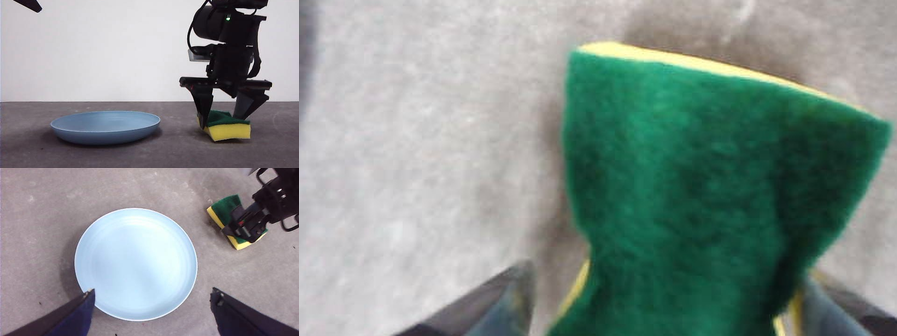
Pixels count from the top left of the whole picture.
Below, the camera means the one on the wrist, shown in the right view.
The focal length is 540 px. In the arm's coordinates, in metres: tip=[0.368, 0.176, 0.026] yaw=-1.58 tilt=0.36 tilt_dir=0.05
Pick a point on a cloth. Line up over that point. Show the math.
Cloth: pixel (690, 280)
Spot straight below the gripper: (662, 273)
Offset right in the image ≈ 0.006 m
Offset up in the image ≈ 0.003 m
Image right, in the arm's axes = (cos(yaw), sin(yaw)) = (cos(-1.58), sin(-1.58)) = (-0.009, -1.000)
Image up, in the arm's axes = (-sin(yaw), cos(yaw)) = (1.000, -0.009)
Move = offset right × image right + offset up × image up = 0.006 × (-0.009, -1.000) + 0.003 × (1.000, -0.009) = (0.003, -0.006) m
Target = tip + move = (0.368, 0.176) + (0.003, -0.006) = (0.371, 0.170) m
Distance to move = √(0.003² + (-0.006)²) = 0.007 m
Lined up before moving (within 0.02 m)? 0.007 < 0.02, so yes
